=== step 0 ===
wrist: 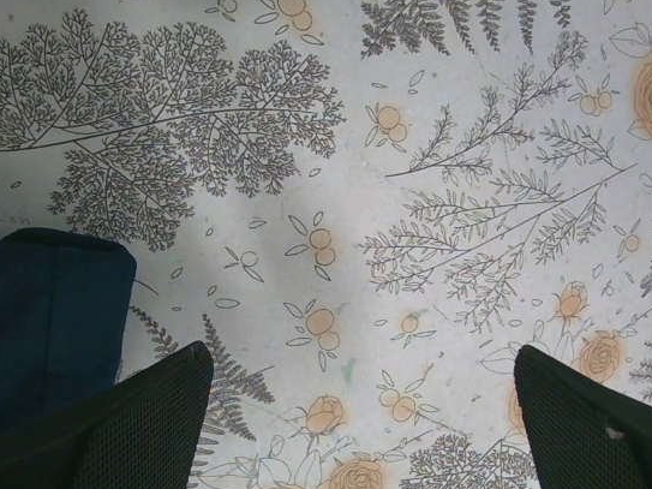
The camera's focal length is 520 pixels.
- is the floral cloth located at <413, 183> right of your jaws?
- Yes
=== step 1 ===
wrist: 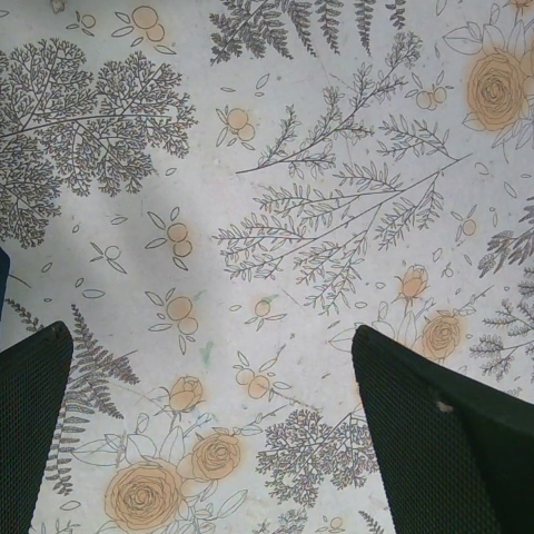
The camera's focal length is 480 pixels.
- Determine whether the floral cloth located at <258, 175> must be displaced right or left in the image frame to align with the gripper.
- Left
